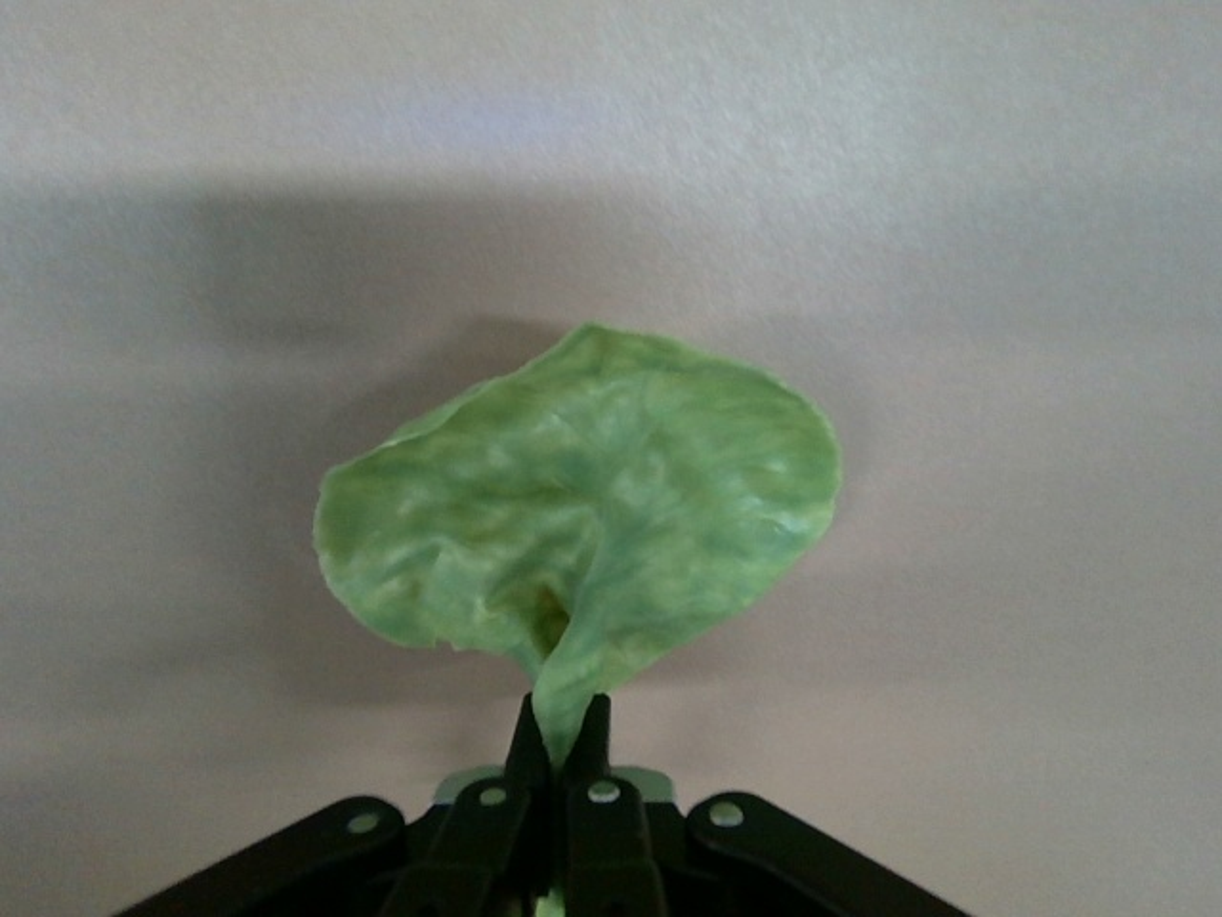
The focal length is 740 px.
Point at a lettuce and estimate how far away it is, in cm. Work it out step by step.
Position in the image: (613, 495)
Edge pixels: (412, 645), (746, 365)
Apparent size = sqrt((746 - 412)^2 + (645 - 365)^2) = 436 px
True size: about 9.1 cm
Depth = focal length * true size / apparent size = 740 * 9.1 / 436 = 15.4 cm
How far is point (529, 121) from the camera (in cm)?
14.6
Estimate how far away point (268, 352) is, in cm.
15.8
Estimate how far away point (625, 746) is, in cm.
19.7
